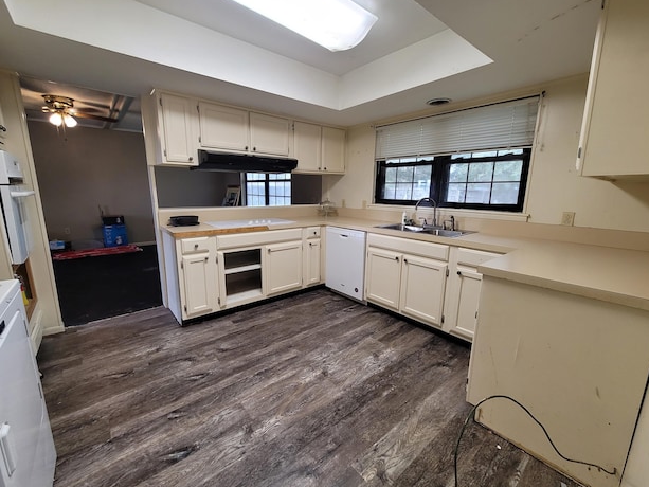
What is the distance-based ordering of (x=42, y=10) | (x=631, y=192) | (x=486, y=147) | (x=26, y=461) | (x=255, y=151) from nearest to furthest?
(x=26, y=461)
(x=42, y=10)
(x=631, y=192)
(x=486, y=147)
(x=255, y=151)

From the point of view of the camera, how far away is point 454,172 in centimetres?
280

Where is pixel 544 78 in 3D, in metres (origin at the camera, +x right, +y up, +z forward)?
(1.61, 1.20, 2.06)

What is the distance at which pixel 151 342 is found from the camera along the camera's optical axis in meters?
2.28

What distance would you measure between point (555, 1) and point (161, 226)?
313cm

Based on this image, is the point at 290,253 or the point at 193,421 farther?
the point at 290,253

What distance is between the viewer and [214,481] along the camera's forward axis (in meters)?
1.23

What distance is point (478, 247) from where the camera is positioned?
2080 millimetres

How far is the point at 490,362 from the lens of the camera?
1.51 metres

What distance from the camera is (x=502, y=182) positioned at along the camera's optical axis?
8.17 ft

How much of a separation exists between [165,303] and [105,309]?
566 mm

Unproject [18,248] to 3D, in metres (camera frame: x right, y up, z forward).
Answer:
(-1.94, -0.03, 1.77)

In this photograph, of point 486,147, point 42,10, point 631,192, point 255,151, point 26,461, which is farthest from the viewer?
point 255,151

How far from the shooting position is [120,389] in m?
1.75

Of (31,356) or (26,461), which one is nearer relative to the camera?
(26,461)

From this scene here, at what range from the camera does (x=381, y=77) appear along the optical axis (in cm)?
245

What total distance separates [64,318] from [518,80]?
4.38m

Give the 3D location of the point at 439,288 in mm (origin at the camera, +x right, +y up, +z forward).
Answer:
(952, -371, 2340)

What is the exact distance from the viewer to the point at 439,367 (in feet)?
6.66

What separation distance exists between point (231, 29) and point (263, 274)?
2081 millimetres

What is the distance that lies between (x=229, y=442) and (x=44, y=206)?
618 cm

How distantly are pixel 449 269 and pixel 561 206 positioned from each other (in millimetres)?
951

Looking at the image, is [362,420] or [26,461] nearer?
[26,461]
